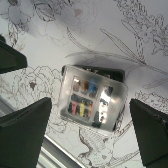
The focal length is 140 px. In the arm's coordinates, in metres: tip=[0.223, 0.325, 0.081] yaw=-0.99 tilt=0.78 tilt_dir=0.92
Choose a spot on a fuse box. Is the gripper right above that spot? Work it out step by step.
Fuse box: pixel (93, 96)
Spot straight below the gripper: (96, 94)
Error right in the picture ≈ -0.004 m
Error up in the picture ≈ -0.003 m
Picture right, in the arm's axes = (cos(yaw), sin(yaw)) = (cos(-0.99), sin(-0.99)) = (0.549, -0.836)
Picture up, in the arm's axes = (-sin(yaw), cos(yaw)) = (0.836, 0.549)
Move = error right × picture right + error up × picture up = -0.004 × (0.549, -0.836) + (-0.003) × (0.836, 0.549) = (-0.005, 0.002) m
Goal = tip + move = (0.223, 0.325) + (-0.005, 0.002) = (0.218, 0.327) m
Distance to move = √((-0.005)² + 0.002²) = 0.005 m
Lined up (within 0.02 m)? 0.005 < 0.02, so yes
